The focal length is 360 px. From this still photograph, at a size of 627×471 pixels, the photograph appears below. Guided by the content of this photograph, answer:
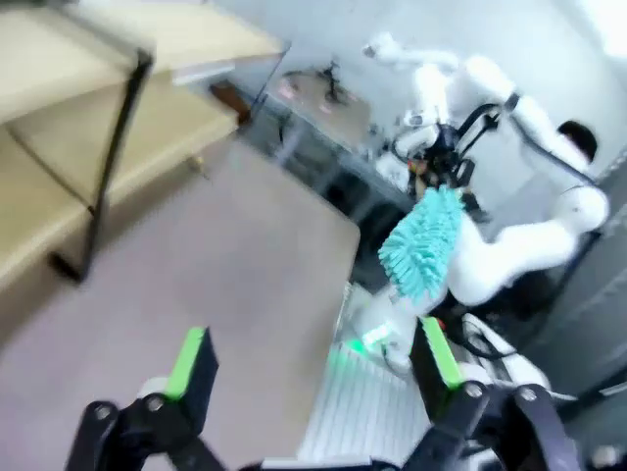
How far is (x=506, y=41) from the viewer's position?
241.3 cm

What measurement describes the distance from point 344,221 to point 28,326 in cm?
78.1

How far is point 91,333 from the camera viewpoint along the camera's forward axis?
388 mm

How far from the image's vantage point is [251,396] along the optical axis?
47.6cm

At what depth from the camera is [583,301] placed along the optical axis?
2.580 meters

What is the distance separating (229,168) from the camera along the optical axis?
808 millimetres

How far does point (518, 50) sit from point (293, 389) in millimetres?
3227

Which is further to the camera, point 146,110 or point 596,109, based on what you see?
point 596,109

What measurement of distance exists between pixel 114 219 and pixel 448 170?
64.7cm

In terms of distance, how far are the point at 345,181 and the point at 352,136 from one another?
79.6 cm

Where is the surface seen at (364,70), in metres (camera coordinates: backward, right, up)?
(-2.974, 0.472, 1.556)

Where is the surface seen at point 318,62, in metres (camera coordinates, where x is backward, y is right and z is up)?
(-3.011, 0.052, 1.649)

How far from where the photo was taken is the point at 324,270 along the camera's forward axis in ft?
2.534

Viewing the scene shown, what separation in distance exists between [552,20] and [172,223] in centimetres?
335.2

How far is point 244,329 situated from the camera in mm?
548

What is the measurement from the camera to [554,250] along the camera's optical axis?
28.86 inches

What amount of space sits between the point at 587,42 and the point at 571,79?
41.6 centimetres

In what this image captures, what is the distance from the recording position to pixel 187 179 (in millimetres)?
696

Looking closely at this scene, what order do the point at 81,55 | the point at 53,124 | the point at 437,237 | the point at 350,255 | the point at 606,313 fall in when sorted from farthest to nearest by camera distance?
the point at 606,313 → the point at 350,255 → the point at 437,237 → the point at 53,124 → the point at 81,55

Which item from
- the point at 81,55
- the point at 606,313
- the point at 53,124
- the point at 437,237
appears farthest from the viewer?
the point at 606,313

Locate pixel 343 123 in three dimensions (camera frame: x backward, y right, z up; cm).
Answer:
(-198.5, 17.5, 68.2)

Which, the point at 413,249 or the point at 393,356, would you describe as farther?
the point at 393,356

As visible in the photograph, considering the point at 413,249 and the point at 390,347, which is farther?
the point at 390,347
